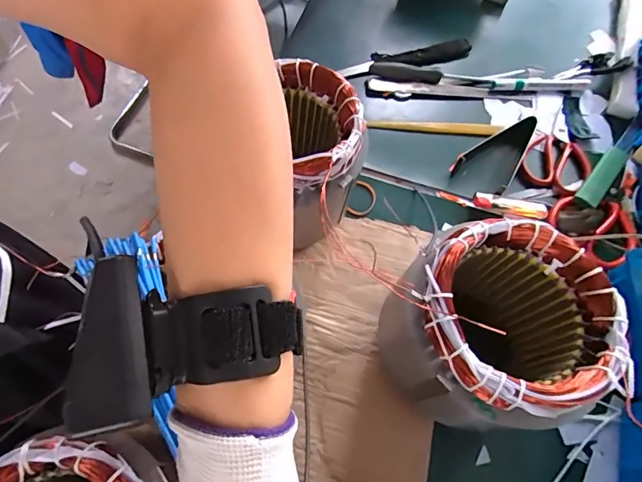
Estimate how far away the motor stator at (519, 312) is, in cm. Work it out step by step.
Opposite edges: (377, 325), (628, 325)
Actual size: about 20.8 cm
Size in pixels = 628 - 377 = 251 px
Focal length: about 430 px
Distance from the camera = focal length * actual size / size in pixels = 430 * 20.8 / 251 = 35.6 cm
